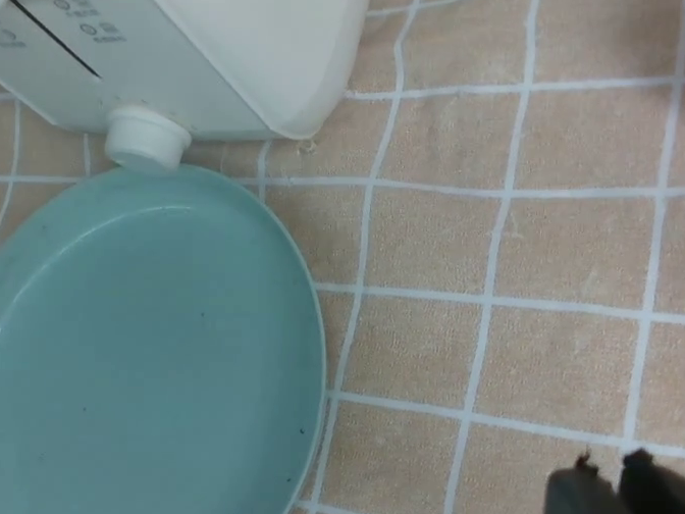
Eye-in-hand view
- Is pixel (16, 427) more in the foreground than pixel (190, 42)?
= No.
- What's farther from the viewpoint: pixel (642, 358) or pixel (469, 62)?
= pixel (469, 62)
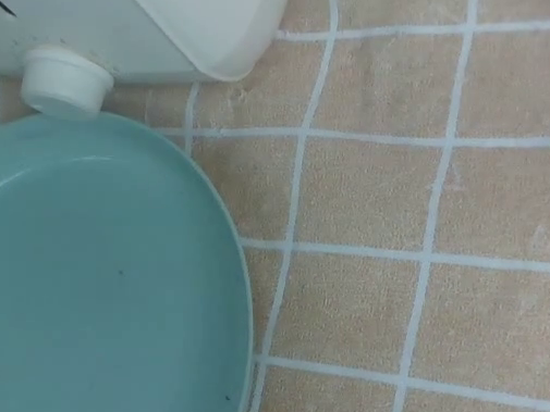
- What's farther from the viewpoint: pixel (62, 242) or pixel (459, 147)?
= pixel (62, 242)
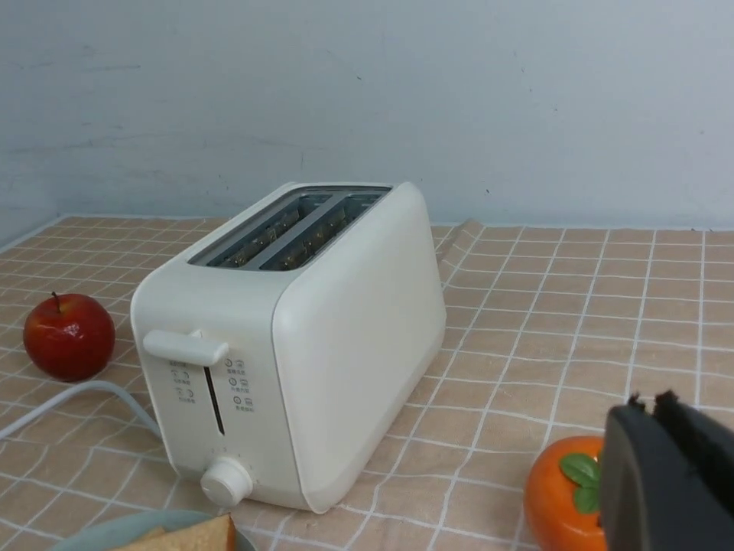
- What's farther from the viewpoint: pixel (709, 118) or pixel (47, 158)?
= pixel (47, 158)
